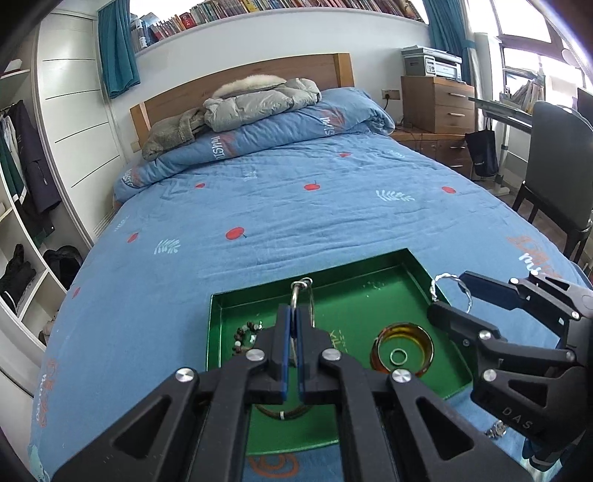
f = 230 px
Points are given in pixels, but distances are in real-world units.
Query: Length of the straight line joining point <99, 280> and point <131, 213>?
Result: 42 centimetres
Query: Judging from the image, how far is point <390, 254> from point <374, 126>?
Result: 104 centimetres
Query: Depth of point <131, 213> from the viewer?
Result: 76 centimetres
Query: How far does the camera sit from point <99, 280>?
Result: 44 centimetres
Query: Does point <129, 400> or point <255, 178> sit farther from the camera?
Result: point <255, 178>
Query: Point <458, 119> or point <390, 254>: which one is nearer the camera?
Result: point <390, 254>
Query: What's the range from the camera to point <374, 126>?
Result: 105 centimetres
